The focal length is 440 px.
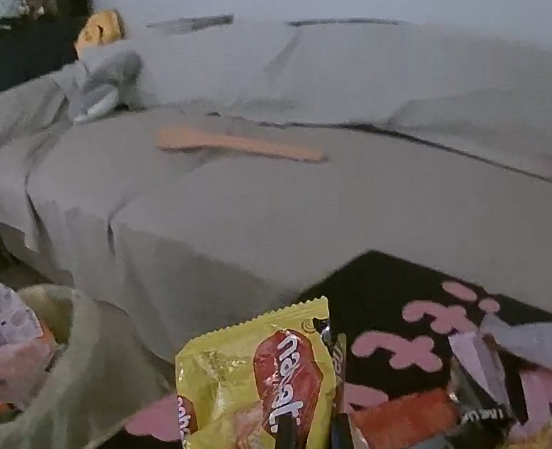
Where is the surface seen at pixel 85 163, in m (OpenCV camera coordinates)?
(-0.494, -0.178, 1.068)

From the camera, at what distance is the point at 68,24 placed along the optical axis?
187.1 cm

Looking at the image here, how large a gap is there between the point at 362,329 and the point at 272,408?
0.884 ft

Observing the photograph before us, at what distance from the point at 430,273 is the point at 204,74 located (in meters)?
1.136

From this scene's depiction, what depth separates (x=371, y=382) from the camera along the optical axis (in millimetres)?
318

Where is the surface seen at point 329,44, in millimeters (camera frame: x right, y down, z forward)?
(129, -477, 1082)

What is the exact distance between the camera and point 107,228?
821mm

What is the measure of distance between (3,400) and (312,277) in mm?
387

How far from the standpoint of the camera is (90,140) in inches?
48.03

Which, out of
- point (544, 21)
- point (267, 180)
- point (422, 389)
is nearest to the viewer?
point (422, 389)

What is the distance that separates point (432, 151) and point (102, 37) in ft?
5.407

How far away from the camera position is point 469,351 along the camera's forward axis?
1.017 feet

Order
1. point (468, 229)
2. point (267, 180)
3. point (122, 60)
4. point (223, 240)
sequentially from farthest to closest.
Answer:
point (122, 60) → point (267, 180) → point (223, 240) → point (468, 229)

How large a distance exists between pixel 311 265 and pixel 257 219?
157 mm

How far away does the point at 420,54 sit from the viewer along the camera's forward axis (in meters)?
0.941

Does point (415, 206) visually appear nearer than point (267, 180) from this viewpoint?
Yes

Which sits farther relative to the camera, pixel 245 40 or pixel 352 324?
pixel 245 40

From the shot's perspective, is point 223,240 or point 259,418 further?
point 223,240

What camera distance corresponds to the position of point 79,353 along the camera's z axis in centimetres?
34.3

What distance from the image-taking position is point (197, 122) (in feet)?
4.001

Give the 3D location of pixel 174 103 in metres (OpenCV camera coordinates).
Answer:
(-0.350, -0.428, 1.460)

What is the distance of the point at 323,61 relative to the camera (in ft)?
3.626

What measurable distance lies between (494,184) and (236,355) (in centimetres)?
73.5
